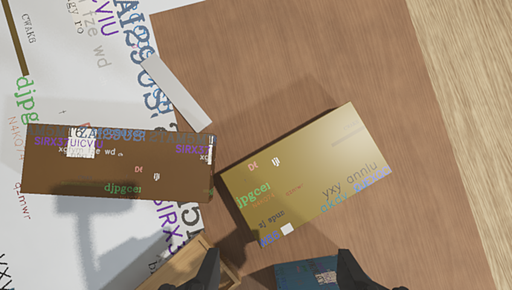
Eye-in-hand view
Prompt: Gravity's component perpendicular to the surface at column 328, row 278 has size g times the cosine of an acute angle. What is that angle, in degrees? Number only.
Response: 90

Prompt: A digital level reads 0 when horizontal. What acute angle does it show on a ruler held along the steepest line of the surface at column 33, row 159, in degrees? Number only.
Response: 0

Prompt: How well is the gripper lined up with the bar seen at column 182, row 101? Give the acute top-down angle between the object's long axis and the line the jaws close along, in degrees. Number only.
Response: 50

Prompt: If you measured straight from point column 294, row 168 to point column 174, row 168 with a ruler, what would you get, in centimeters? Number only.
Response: 12.5

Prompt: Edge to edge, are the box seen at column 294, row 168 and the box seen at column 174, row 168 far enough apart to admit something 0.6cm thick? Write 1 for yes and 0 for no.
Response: 1

